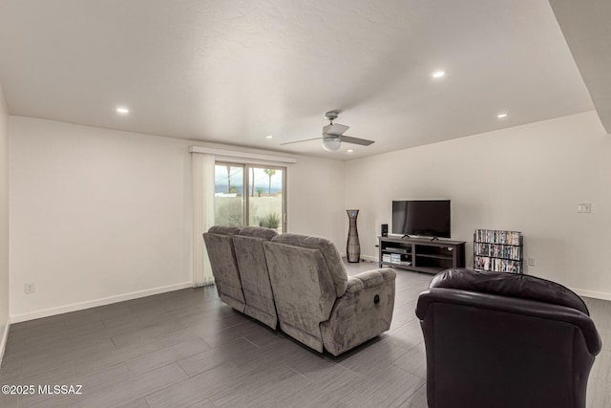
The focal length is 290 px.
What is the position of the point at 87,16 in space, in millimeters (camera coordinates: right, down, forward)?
(-1303, -1118, 1731)

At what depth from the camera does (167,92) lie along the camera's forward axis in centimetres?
291

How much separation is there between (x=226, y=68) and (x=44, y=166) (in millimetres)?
3026

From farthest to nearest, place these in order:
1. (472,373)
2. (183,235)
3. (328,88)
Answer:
(183,235) > (328,88) > (472,373)

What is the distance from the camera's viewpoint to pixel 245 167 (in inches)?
223

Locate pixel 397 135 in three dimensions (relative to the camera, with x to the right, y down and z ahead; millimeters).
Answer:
(1538, -1148, 4840)

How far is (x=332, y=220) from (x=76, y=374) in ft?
18.1

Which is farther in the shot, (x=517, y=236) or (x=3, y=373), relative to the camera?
(x=517, y=236)

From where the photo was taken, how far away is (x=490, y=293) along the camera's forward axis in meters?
1.49

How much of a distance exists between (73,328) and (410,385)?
11.8ft

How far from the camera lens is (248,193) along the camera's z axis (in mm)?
5676

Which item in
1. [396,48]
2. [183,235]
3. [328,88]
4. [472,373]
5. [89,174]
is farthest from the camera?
[183,235]

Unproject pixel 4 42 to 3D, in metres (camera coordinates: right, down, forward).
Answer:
(-2.05, -1.10, 1.97)

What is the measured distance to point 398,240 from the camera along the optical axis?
5672mm

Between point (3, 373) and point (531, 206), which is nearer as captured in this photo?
point (3, 373)

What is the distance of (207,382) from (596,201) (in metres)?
5.05

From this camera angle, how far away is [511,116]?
3879 mm

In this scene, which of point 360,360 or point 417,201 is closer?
point 360,360

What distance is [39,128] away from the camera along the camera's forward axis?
3.67m

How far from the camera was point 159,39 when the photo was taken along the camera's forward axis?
6.50 feet

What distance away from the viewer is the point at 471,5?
5.47ft

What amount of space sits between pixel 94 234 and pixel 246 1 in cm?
389

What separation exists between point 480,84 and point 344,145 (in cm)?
295
